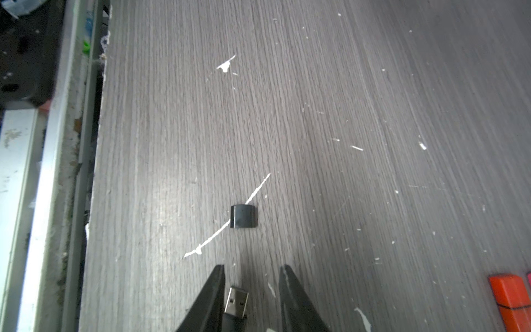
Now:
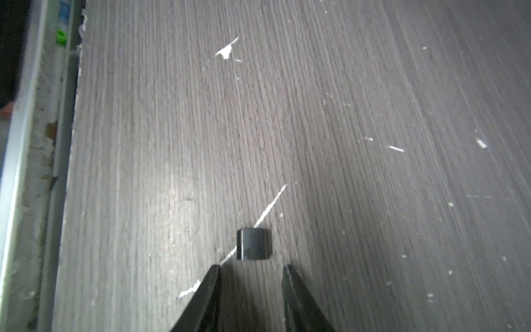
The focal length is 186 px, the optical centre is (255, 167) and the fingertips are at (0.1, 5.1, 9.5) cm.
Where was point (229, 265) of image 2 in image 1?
[224, 233]
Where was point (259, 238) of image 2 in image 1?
[248, 212]
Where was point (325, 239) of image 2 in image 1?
[299, 215]
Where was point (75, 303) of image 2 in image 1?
[102, 260]
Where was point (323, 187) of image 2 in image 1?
[299, 176]
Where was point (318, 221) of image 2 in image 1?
[294, 201]
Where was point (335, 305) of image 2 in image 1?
[305, 265]
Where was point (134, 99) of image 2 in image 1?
[150, 101]
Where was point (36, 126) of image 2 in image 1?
[68, 120]
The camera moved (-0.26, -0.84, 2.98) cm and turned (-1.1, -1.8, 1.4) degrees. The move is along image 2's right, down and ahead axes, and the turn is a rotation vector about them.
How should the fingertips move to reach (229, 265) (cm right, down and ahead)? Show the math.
In image 1: (224, 233)
Lens distortion: small
With the camera's turn undone = (224, 233) rotated by (1.1, 1.8, -1.4) degrees = (232, 229)
Parallax in y = 229 - 265 = -36 px
Pixels from centre = 229 - 167 = 62 px
Depth = (focal length · move down - pixels from centre · move ahead) / parallax = (186 · (-0.84) - 62 · 2.98) / (-36) = (-156.24 - 184.76) / (-36) = -341 / (-36) = 9.5 cm
Right of the camera ≈ -1.4 cm
Down from the camera ≈ 4.6 cm
Offset = (right, down, depth) - fingertips = (-1.4, 4.6, 9.5) - (0.1, 5.1, 9.5) = (-1.5, -0.5, 0.0) cm
Between the fingers? yes
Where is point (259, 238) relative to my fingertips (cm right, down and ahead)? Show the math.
In image 1: (248, 212)
Lens distortion: small
With the camera's turn undone = (248, 212) rotated by (1.1, 1.8, -1.4) degrees = (255, 208)
Parallax in y = 208 - 238 = -30 px
Pixels from centre = 208 - 167 = 41 px
Depth = (focal length · move down - pixels from centre · move ahead) / parallax = (186 · (-0.84) - 41 · 2.98) / (-30) = (-156.24 - 122.18) / (-30) = -278.42 / (-30) = 9.3 cm
Right of the camera ≈ 0.2 cm
Down from the camera ≈ 3.3 cm
Offset = (right, down, depth) - fingertips = (0.2, 3.3, 9.3) - (0.1, 5.1, 9.5) = (0.1, -1.8, -0.2) cm
Between the fingers? maybe
